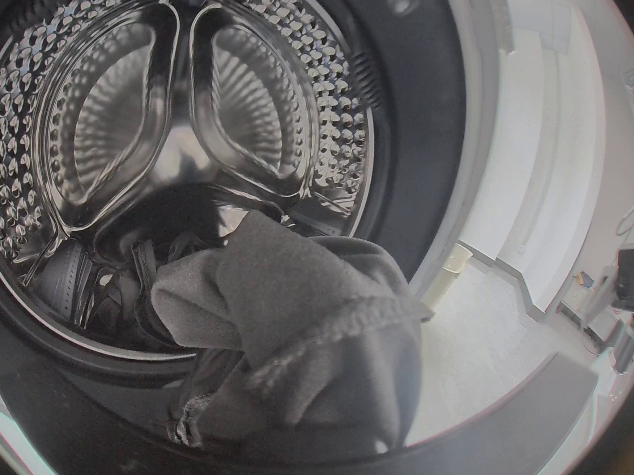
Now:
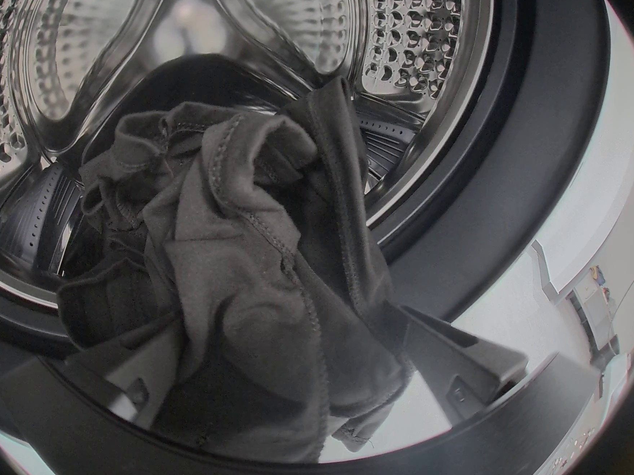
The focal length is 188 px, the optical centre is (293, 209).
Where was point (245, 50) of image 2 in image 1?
[222, 171]
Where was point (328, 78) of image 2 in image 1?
[286, 181]
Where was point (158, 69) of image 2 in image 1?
[160, 185]
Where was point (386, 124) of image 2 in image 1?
[323, 224]
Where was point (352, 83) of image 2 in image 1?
[305, 182]
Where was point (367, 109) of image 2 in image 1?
[313, 208]
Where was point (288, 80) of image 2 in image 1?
[254, 188]
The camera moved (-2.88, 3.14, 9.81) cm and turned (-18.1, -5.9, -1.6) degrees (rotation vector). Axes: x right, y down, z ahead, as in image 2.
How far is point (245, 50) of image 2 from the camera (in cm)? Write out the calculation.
Match in image 1: (222, 171)
Lens distortion: too large to triangulate
Depth by eye ≈ 17.9 cm
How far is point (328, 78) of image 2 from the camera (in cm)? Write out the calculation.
Match in image 1: (286, 181)
Lens distortion: too large to triangulate
Depth by eye ≈ 26.5 cm
